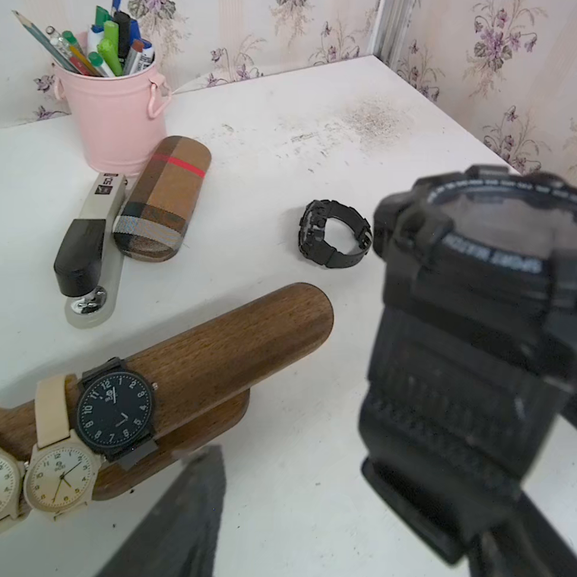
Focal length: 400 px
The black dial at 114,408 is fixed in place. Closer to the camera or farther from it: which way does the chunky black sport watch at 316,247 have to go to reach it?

Closer

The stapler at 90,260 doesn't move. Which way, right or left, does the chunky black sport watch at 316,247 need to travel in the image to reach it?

Left

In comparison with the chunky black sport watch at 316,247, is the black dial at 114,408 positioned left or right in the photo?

Left

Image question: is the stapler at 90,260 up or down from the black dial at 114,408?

Up

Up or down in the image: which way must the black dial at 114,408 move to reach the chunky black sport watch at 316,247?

Up

